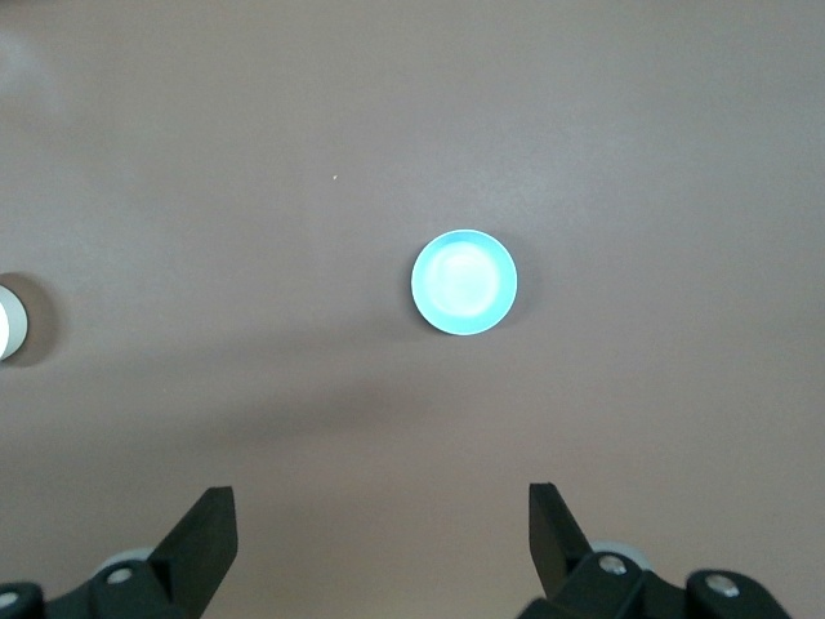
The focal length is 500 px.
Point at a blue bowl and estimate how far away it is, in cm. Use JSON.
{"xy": [465, 284], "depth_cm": 59.3}
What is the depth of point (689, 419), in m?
0.62
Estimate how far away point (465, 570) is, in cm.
65.2
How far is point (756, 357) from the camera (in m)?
0.61
